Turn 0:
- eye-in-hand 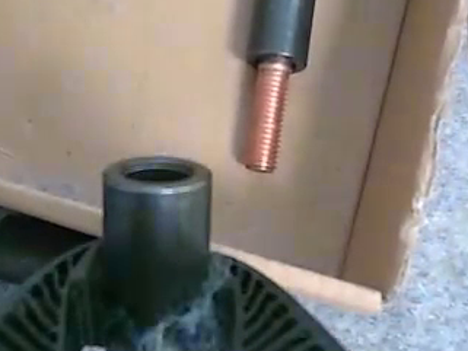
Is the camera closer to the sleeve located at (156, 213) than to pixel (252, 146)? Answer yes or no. Yes
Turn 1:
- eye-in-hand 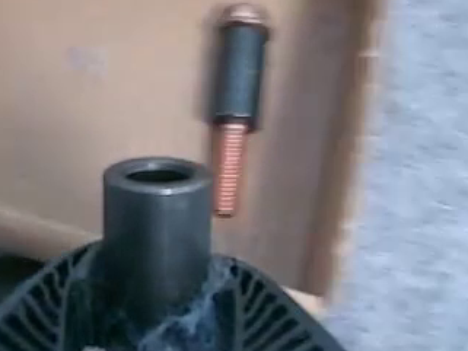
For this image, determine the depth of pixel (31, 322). Approx. 102 millimeters
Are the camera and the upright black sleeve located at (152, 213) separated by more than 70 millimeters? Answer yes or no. Yes
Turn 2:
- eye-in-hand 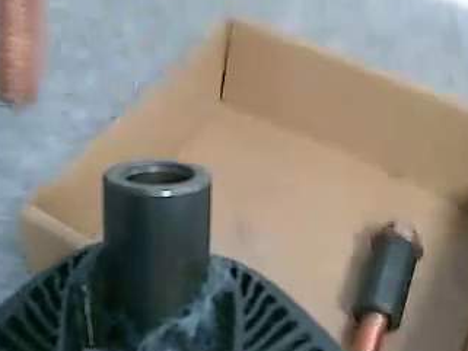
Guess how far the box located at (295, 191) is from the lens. Approx. 308 millimeters
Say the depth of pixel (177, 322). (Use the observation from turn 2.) Approx. 110 millimeters
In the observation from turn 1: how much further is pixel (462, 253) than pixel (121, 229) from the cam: Approx. 113 millimeters
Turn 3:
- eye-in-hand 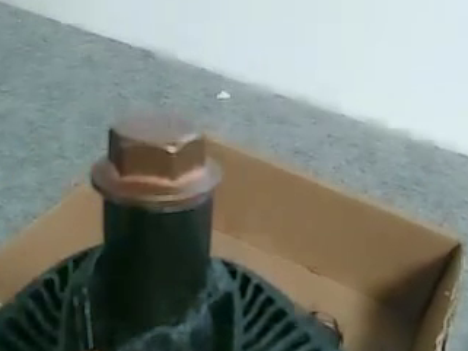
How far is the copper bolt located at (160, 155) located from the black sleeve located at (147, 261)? Approx. 18 millimeters
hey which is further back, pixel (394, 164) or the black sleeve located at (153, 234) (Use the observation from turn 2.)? Pixel (394, 164)
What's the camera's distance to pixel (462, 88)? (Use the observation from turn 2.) Approx. 378 millimeters
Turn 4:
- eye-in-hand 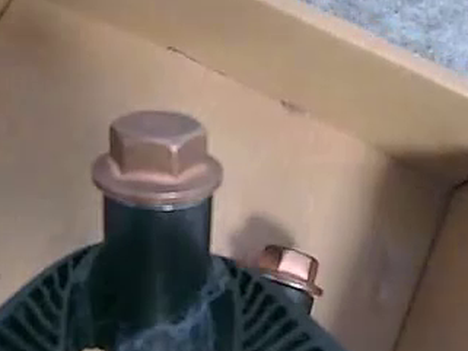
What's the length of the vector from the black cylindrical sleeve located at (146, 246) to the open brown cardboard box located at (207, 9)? Approx. 88 millimeters
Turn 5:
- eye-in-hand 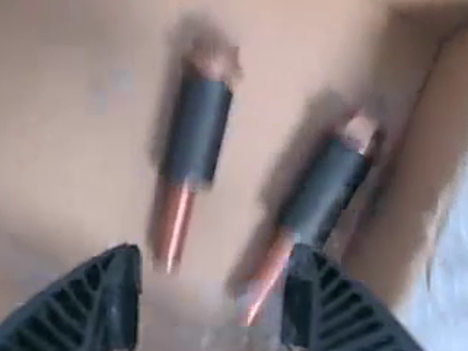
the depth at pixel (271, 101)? Approx. 222 millimeters
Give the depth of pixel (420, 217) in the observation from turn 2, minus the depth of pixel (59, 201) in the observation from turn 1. 83 millimeters
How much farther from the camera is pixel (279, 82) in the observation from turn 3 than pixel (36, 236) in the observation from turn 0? 318 millimeters
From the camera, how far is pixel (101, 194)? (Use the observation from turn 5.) Approx. 215 millimeters
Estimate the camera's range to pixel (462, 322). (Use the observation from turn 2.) Approx. 269 millimeters
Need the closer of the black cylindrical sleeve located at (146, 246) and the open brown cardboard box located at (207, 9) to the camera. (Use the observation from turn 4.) The black cylindrical sleeve
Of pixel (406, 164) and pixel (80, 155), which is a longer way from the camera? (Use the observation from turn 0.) Pixel (80, 155)
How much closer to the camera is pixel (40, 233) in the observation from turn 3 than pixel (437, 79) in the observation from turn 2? 120 millimeters
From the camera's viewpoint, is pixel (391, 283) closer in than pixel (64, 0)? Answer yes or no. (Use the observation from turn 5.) Yes
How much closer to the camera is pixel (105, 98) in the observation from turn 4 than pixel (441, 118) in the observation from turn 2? 89 millimeters
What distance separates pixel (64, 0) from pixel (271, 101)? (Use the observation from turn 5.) Approx. 77 millimeters
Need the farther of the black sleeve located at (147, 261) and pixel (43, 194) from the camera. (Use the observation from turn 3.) Pixel (43, 194)
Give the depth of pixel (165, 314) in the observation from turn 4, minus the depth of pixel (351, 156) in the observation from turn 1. -71 millimeters
